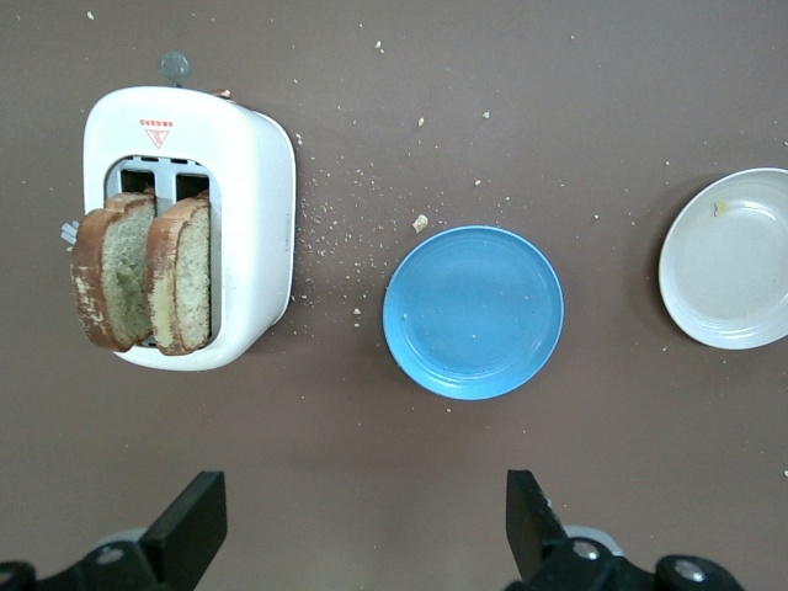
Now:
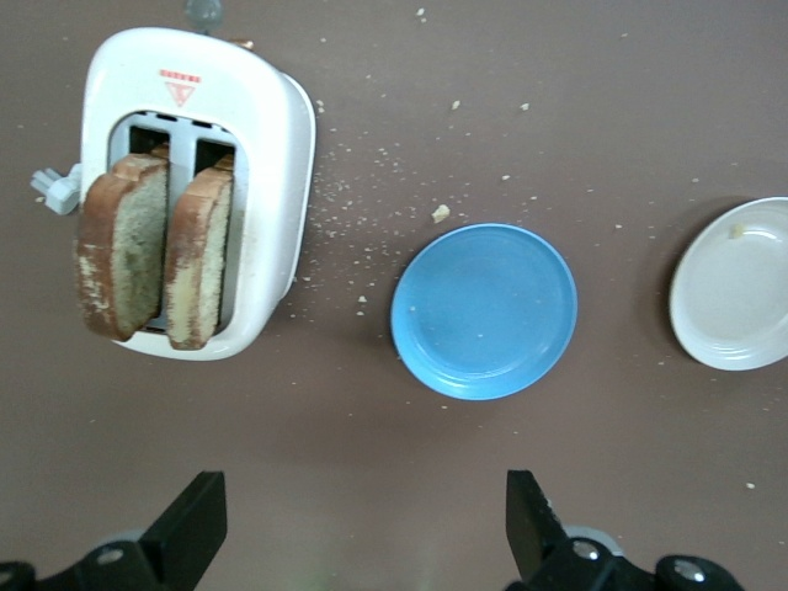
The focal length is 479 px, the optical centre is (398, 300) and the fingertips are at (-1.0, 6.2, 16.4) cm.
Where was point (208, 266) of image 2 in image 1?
[190, 280]
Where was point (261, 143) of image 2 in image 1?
[230, 171]
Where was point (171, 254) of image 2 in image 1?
[148, 268]
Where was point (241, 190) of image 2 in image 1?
[217, 214]
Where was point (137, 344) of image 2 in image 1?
[136, 355]
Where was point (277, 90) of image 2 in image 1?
[243, 125]
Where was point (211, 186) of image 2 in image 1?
[184, 210]
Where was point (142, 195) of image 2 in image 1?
[129, 224]
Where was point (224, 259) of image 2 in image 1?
[209, 276]
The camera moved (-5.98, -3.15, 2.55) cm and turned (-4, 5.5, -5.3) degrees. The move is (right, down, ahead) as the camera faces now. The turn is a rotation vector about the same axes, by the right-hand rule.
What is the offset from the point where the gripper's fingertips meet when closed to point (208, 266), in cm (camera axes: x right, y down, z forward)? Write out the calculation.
Same point in image 1: (190, 280)
Lens distortion: small
With the camera's turn undone = (190, 280) rotated by (4, -5.5, 5.3) degrees = (136, 222)
Parallax in x = 136 - 208 = -72 px
Pixels from centre = 136 - 398 = -262 px
Depth = (focal length × move right - pixels from centre × move ahead) / parallax = (479 × (-5.98) - (-262) × 2.55) / (-72) = (-2864.42 - (-668.1)) / (-72) = -2196.32 / (-72) = 30.5 cm
Right of the camera = (x - centre x) × depth / focal length = (208 - 398) × 30.5 / 479 = -12.1 cm
Down from the camera = (y - centre y) × depth / focal length = (266 - 300) × 30.5 / 479 = -2.2 cm
Offset = (right, down, depth) - fingertips = (-12.1, -2.2, 30.5) - (-1.0, 6.2, 16.4) = (-11.1, -8.4, 14.1) cm
Is that point where the fingertips would close? no
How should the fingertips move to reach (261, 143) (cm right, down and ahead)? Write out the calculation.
Same point in image 1: (230, 171)
Lens distortion: small
With the camera's turn undone = (230, 171) rotated by (4, -5.5, 5.3) degrees = (187, 110)
Parallax in x = 187 - 261 = -74 px
Pixels from centre = 187 - 398 = -211 px
Depth = (focal length × move right - pixels from centre × move ahead) / parallax = (479 × (-5.98) - (-211) × 2.55) / (-74) = (-2864.42 - (-538.05)) / (-74) = -2326.37 / (-74) = 31.4 cm
Right of the camera = (x - centre x) × depth / focal length = (261 - 398) × 31.4 / 479 = -9.0 cm
Down from the camera = (y - centre y) × depth / focal length = (143 - 300) × 31.4 / 479 = -10.3 cm
Offset = (right, down, depth) - fingertips = (-9.0, -10.3, 31.4) - (-1.0, 6.2, 16.4) = (-8.0, -16.5, 15.0) cm
Is that point where the fingertips would close? no
